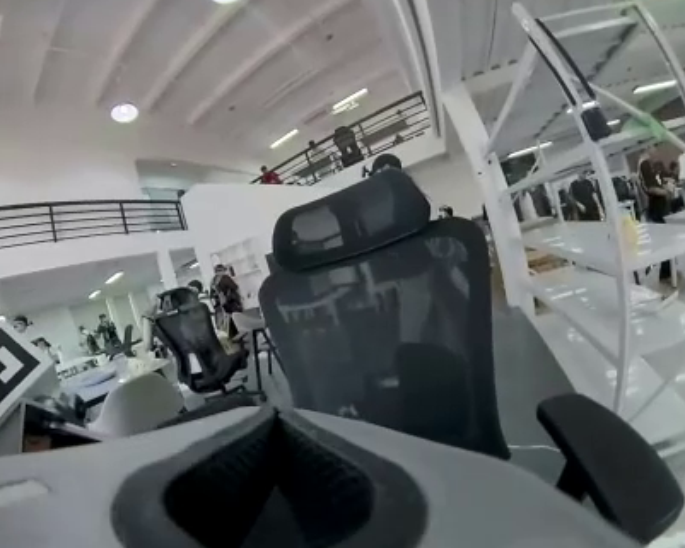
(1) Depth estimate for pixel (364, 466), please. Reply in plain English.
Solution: Along the camera's viewing axis, pixel (364, 466) is 0.2 ft out.
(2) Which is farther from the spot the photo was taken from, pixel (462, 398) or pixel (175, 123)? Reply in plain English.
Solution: Between pixel (462, 398) and pixel (175, 123), the more distant from the lens is pixel (175, 123).
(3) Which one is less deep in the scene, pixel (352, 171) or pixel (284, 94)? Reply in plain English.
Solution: Pixel (352, 171) and pixel (284, 94) differ in depth, and the closer of them is pixel (352, 171).
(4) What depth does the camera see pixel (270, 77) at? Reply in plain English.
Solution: Looking through the camera, pixel (270, 77) is about 16.4 ft away.
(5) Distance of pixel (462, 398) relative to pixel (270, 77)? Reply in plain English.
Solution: The estimated distance from pixel (462, 398) to pixel (270, 77) is 22.2 ft.
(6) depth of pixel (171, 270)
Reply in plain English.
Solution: From the lens, pixel (171, 270) is about 14.9 ft away.
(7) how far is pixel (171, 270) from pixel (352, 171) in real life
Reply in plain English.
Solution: The estimated distance from pixel (171, 270) to pixel (352, 171) is 13.6 ft.
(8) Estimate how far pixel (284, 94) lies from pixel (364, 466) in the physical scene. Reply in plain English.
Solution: The Euclidean distance from pixel (364, 466) to pixel (284, 94) measures 23.6 ft.
